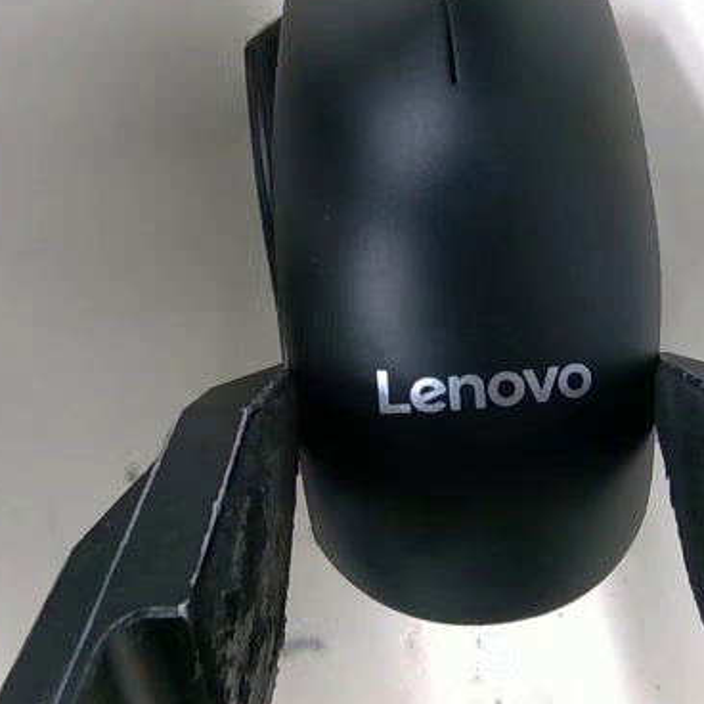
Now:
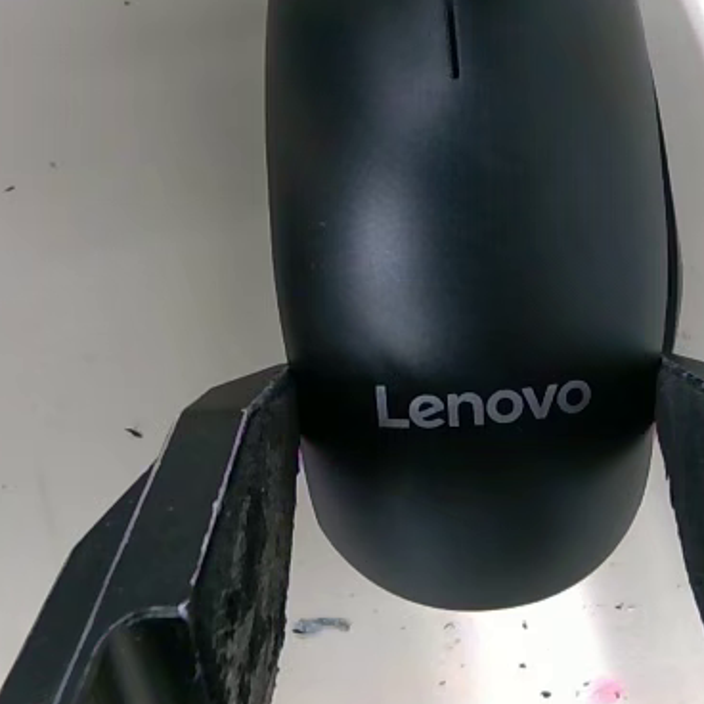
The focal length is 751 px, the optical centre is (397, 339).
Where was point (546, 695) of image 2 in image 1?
out of view
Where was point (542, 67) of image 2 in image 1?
moved
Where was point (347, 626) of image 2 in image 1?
[328, 647]
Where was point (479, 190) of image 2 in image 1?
moved
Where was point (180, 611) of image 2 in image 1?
on the gripper
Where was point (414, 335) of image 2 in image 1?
moved
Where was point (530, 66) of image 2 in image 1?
moved
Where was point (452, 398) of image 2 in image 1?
moved
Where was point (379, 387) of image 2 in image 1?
moved
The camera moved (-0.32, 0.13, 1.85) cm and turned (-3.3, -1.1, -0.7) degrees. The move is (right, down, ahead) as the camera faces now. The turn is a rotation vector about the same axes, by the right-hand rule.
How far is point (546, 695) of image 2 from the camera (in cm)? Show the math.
In image 1: out of view, so can't triangulate
Estimated depth ≈ 12.8 cm
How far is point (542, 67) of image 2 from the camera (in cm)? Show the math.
In image 1: it moved, so can't triangulate
Estimated depth ≈ 9.1 cm
